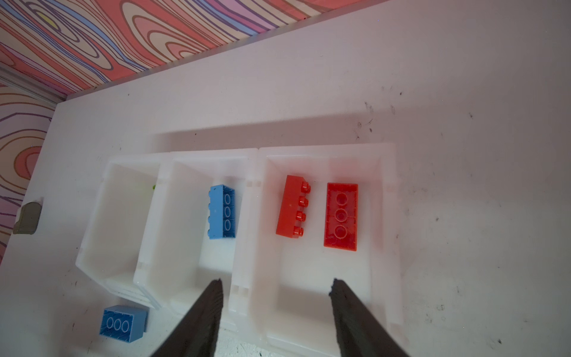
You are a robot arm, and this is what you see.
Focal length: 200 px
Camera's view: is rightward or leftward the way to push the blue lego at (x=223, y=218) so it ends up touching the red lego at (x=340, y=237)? Rightward.
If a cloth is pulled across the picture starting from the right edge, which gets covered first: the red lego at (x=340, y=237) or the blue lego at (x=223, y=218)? The red lego.
